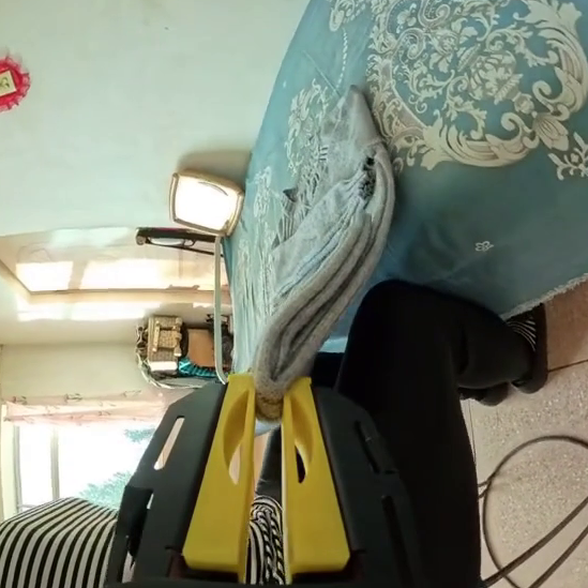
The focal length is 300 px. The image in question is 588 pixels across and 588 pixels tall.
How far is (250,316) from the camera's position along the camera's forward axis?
1197 millimetres

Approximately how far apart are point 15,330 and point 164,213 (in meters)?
2.760

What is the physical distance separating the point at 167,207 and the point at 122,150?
45.0cm

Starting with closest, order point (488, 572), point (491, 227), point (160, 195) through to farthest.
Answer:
point (491, 227) → point (488, 572) → point (160, 195)

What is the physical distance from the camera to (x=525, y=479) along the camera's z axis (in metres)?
0.541

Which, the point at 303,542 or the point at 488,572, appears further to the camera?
the point at 488,572

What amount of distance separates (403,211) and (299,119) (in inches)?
23.63

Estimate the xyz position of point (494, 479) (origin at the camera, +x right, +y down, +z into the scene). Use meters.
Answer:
(0.585, 0.463, 0.625)

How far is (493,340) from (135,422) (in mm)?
3573

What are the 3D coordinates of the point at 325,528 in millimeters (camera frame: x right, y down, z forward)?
(8, 52, 53)

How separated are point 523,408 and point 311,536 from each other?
33.25 inches

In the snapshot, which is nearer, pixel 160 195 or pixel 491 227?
pixel 491 227

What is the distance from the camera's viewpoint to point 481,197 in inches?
11.46

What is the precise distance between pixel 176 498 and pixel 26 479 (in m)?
4.591

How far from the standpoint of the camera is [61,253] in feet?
6.142

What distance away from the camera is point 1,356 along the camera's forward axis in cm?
271.5

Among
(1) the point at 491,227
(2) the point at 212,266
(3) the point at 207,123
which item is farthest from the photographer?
(2) the point at 212,266

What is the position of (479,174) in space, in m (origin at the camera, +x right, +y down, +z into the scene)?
(0.189, -0.135, 0.279)

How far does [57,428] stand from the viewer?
8.999 ft

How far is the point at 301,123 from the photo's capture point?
0.809 m

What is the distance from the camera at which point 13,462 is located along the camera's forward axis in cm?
233.6

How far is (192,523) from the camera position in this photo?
51 mm

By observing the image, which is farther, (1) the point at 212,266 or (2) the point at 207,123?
(1) the point at 212,266
